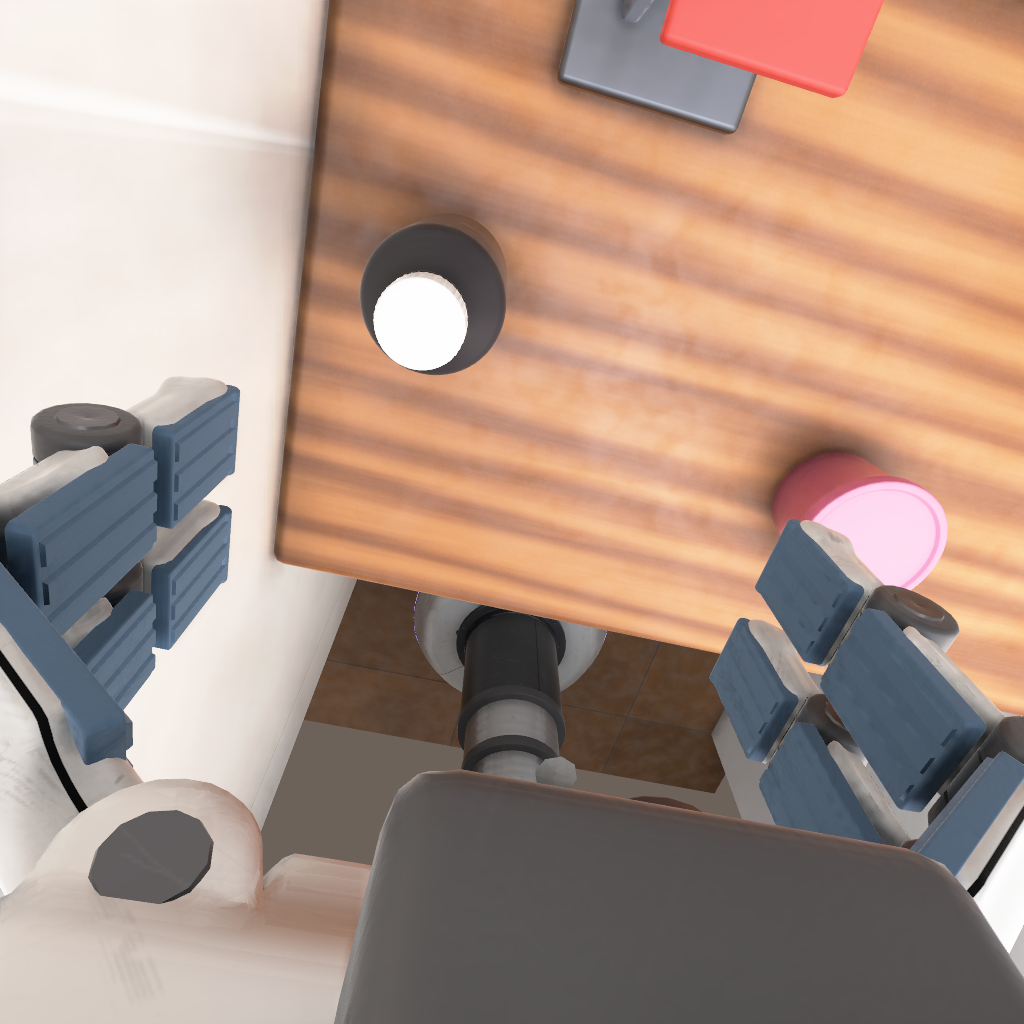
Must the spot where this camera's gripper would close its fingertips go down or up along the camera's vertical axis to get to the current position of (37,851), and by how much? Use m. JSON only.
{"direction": "down", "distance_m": 0.019}

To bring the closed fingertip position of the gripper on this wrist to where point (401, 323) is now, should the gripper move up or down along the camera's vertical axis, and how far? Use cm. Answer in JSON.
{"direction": "up", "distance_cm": 8.4}

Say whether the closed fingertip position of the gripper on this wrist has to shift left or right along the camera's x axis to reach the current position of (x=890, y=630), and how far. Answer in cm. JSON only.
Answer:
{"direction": "right", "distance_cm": 6.6}

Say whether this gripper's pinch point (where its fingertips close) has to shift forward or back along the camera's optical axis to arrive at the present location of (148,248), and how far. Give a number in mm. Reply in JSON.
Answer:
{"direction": "forward", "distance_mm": 75}

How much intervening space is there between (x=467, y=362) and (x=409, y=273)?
0.057 metres

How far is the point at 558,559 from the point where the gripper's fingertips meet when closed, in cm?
35.4

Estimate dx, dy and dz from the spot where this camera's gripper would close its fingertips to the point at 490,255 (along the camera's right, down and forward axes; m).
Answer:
(-0.008, -0.127, 0.153)

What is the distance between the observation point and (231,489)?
14.62 inches

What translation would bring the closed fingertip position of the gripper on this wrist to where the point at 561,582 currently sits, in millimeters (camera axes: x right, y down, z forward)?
(41, 47, 360)

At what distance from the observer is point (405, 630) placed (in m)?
1.656

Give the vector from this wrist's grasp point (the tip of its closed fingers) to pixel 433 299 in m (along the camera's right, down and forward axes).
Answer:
(-0.029, -0.093, 0.109)

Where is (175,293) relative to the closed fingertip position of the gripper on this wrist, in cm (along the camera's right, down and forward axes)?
(-12.7, -9.2, 10.2)

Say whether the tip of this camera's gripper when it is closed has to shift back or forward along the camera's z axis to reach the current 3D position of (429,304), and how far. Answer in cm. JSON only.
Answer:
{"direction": "forward", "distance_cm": 11.0}

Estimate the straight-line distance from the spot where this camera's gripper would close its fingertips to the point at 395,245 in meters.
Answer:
0.197

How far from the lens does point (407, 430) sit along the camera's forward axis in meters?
0.453

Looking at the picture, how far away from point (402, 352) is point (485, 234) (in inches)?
4.96

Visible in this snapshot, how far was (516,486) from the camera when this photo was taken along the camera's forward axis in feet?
1.549

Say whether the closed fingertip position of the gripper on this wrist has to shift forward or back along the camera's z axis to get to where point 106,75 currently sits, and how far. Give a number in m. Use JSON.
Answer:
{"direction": "forward", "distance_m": 0.032}

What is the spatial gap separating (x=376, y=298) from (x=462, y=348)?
1.75 inches

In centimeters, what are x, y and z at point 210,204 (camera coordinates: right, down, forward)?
(-12.2, -12.5, 26.4)
